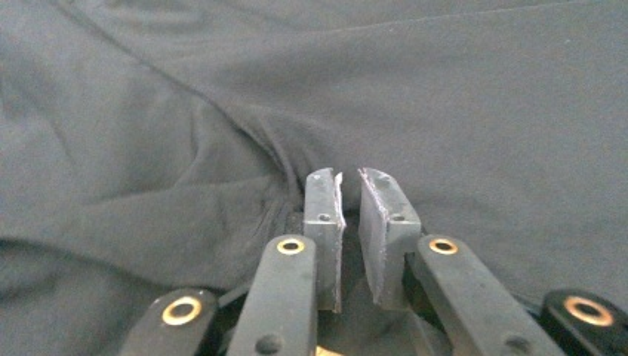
- How far away does the dark cloth near x=446, y=89 sit from the point where this was shot?
- Looking through the camera, the dark cloth near x=446, y=89 is about 0.162 m away.
- For this image, determine the depth of the spot at pixel x=621, y=214.
- In this image, the depth of the spot at pixel x=621, y=214 is roughly 0.118 m.
- What's the camera depth reading for the spot at pixel x=590, y=70?
- From the viewpoint of this photo, the spot at pixel x=590, y=70 is 0.174 m away.
- What distance separates the spot at pixel x=194, y=324 from the camera?
- In camera coordinates, the spot at pixel x=194, y=324 has a depth of 0.054 m.
- Please compute the straight-line distance between the spot at pixel x=194, y=324 and the spot at pixel x=621, y=214.
- A straight line from the spot at pixel x=194, y=324 to the spot at pixel x=621, y=214 would be 0.150 m long.
